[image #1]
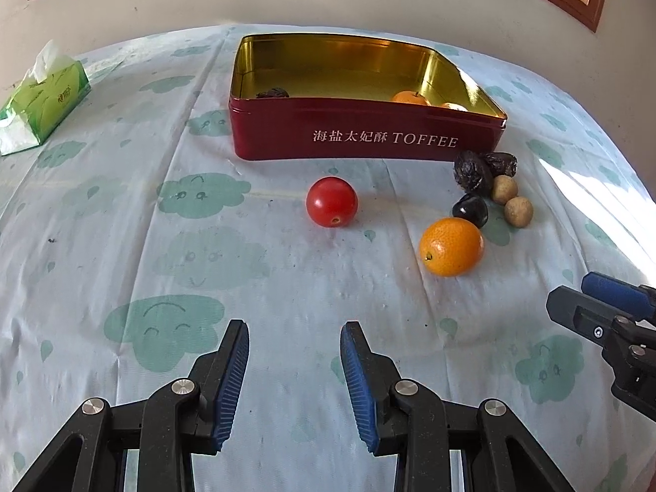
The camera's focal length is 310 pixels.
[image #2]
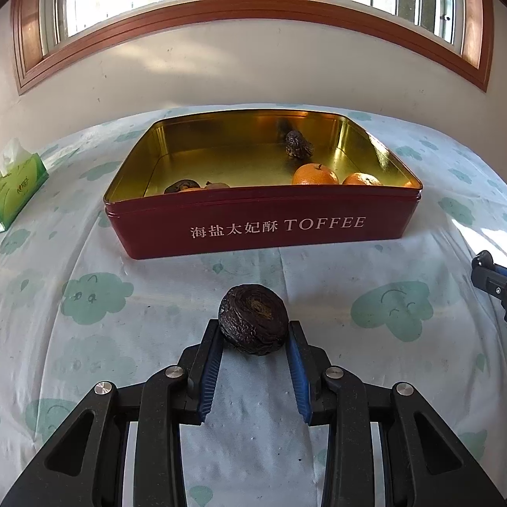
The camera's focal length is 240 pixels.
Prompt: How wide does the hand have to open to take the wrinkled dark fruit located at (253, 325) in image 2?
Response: Just about 1.3 inches.

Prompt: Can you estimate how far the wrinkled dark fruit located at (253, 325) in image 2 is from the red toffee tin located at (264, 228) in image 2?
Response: Looks like 2.8 inches.

